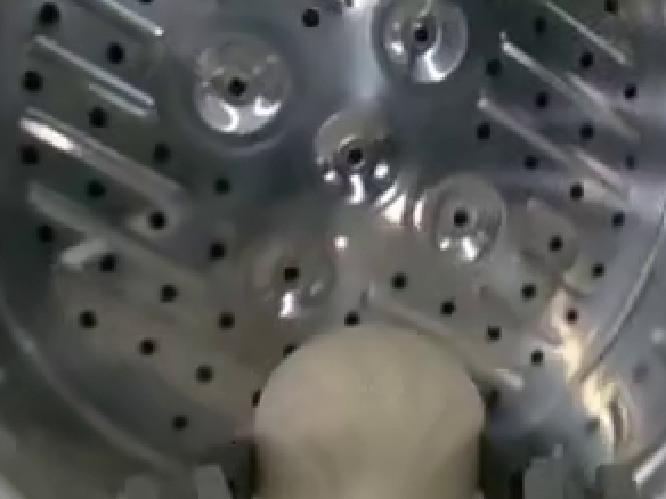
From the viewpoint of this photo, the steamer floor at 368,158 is 29.9 cm away.
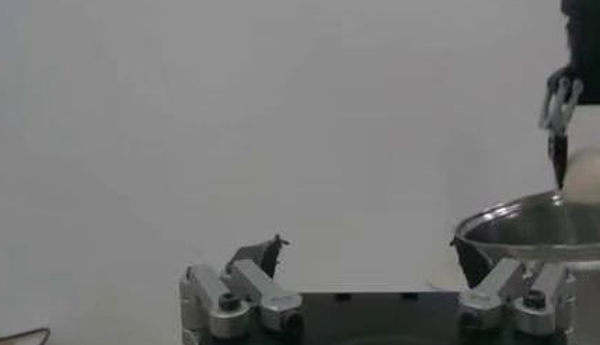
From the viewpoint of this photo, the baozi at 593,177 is 41.3 cm away.
